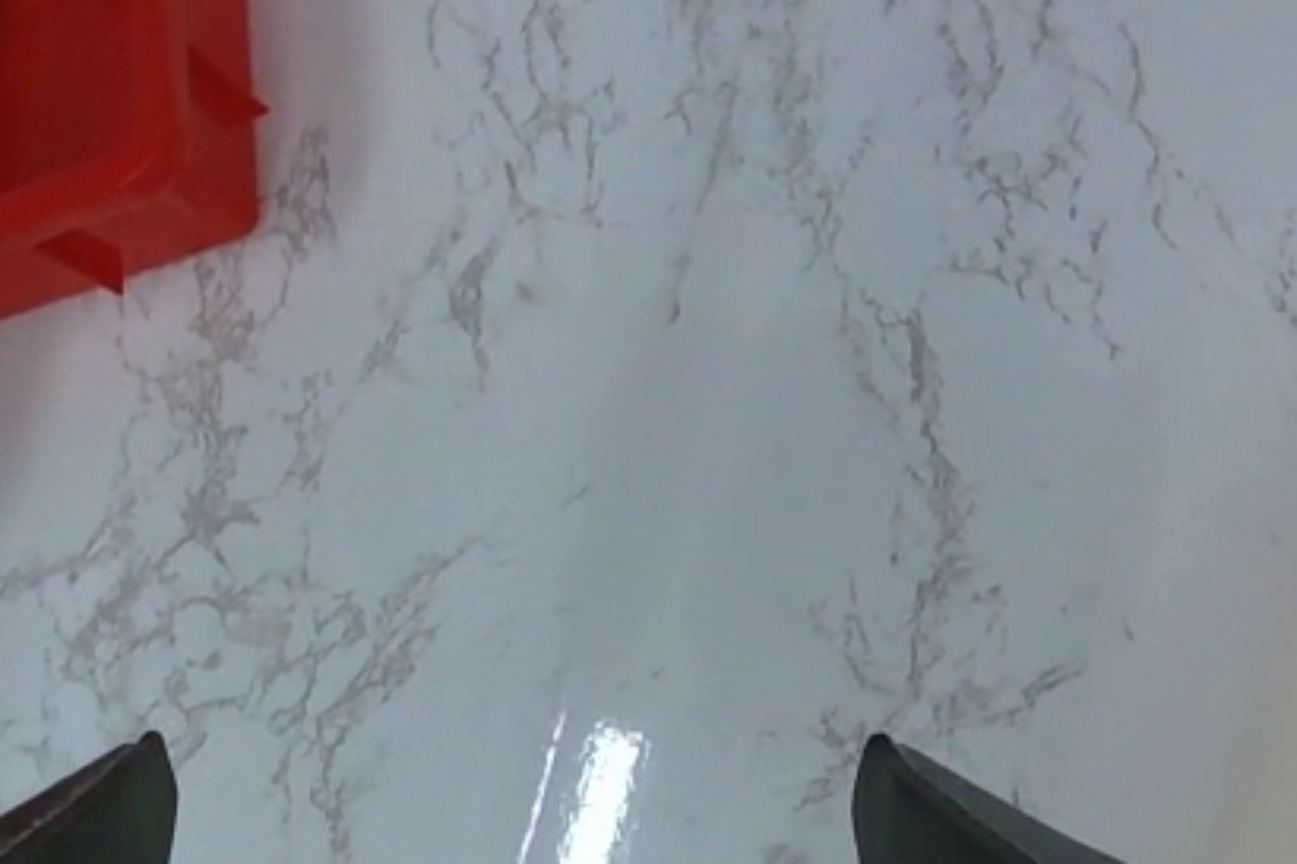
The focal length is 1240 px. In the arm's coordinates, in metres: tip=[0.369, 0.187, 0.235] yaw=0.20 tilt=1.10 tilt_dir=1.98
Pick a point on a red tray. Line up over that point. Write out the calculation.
Red tray: pixel (105, 166)
Going straight down, the gripper lands at: (811, 819)
Error right in the image ≈ -0.194 m
Error up in the image ≈ 0.201 m
Image right, in the arm's axes = (cos(yaw), sin(yaw)) = (cos(0.20), sin(0.20)) = (0.980, 0.199)
Image up, in the arm's axes = (-sin(yaw), cos(yaw)) = (-0.199, 0.980)
Move = error right * image right + error up * image up = -0.194 * (0.980, 0.199) + 0.201 * (-0.199, 0.980) = (-0.230, 0.158) m
New position = tip + move = (0.369, 0.187) + (-0.230, 0.158) = (0.139, 0.345) m
Length of the move = sqrt((-0.230)^2 + 0.158^2) = 0.279 m
Already lined up (within 0.02 m)? 0.279 >= 0.02, so no
